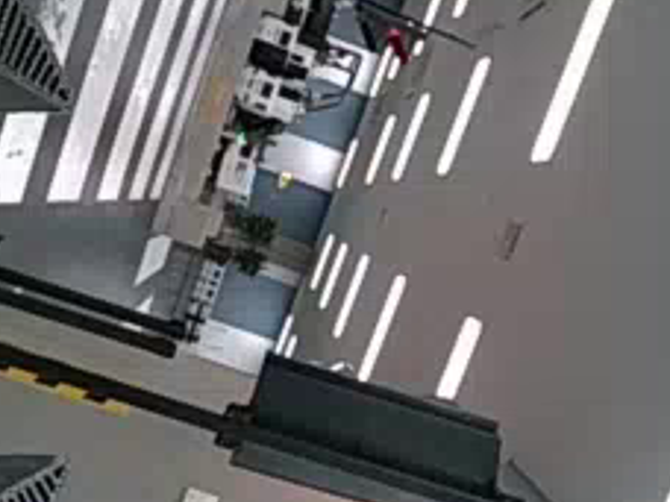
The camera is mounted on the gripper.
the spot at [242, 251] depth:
421.4 inches.
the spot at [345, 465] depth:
62.7 inches.
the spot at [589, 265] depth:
130.0 inches.
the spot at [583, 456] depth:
109.3 inches.
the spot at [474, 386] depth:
161.6 inches.
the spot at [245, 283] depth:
446.4 inches.
